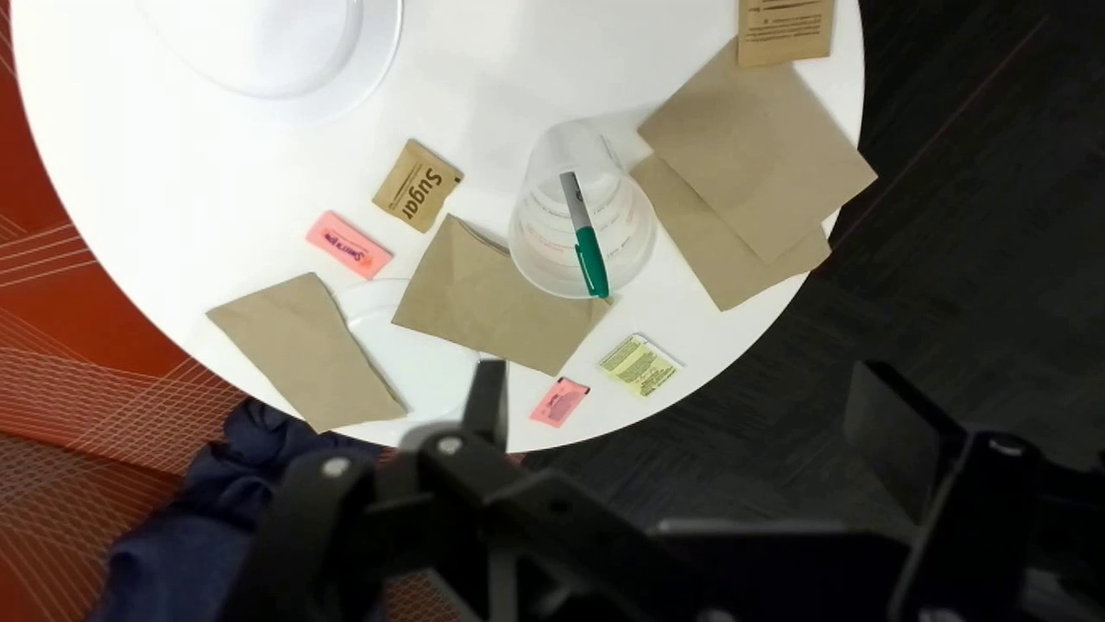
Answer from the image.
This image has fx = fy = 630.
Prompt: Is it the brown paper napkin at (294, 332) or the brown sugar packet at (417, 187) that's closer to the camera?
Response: brown sugar packet

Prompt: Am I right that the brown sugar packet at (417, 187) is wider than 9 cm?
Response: No

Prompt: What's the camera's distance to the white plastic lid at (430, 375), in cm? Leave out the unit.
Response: 58.9

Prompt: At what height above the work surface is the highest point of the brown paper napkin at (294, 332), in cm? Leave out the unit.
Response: 1.8

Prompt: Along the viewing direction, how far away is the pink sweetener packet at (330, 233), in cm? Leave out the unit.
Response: 50.4

